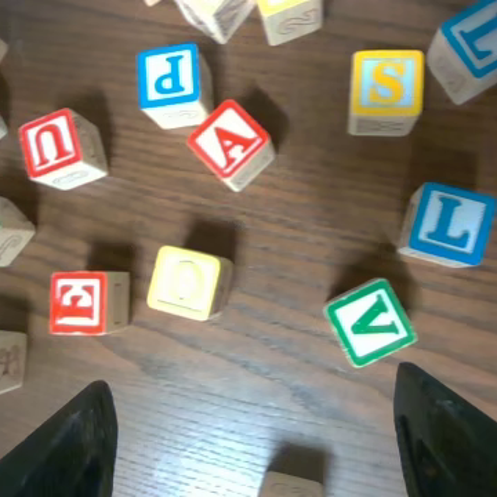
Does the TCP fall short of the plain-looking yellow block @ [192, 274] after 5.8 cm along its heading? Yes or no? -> Yes.
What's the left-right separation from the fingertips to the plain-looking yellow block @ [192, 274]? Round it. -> The lateral move that lines the hand up with the plain-looking yellow block @ [192, 274] is 2 cm to the left.
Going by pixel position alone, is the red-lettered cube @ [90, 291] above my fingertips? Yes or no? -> Yes.
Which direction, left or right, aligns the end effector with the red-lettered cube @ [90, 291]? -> Relative to the end effector, the red-lettered cube @ [90, 291] falls on the left.
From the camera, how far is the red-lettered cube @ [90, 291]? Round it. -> Measured from the camera, the red-lettered cube @ [90, 291] is 22 cm away.
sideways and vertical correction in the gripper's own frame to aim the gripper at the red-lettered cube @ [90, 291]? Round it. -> Aligning the claw with the red-lettered cube @ [90, 291] in the tool frame takes 7 cm to the left and 4 cm down.
